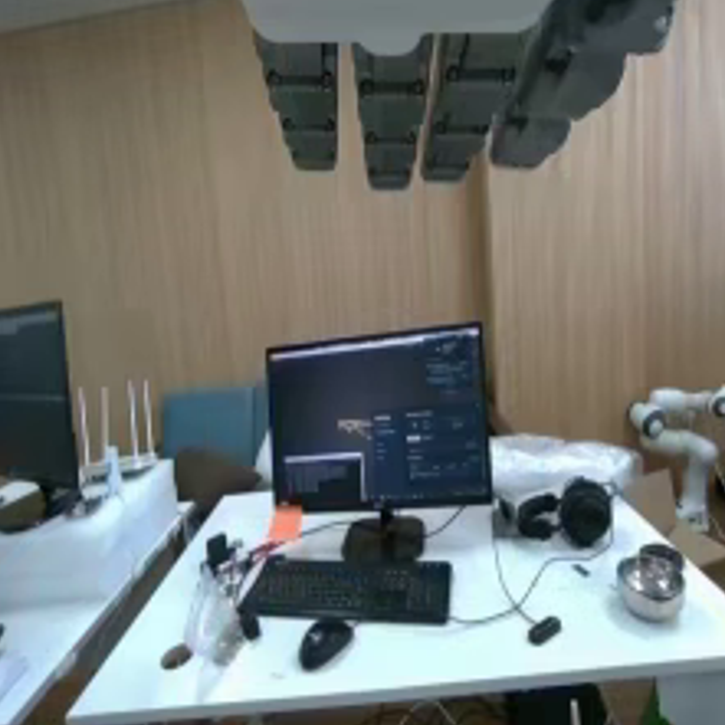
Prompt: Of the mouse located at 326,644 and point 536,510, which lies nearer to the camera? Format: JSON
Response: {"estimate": "mouse located at 326,644"}

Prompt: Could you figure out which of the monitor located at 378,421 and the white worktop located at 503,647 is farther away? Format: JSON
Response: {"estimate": "monitor"}

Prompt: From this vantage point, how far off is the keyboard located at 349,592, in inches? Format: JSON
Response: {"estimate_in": 38.4}

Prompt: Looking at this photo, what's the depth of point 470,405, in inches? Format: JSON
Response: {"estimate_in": 42.5}

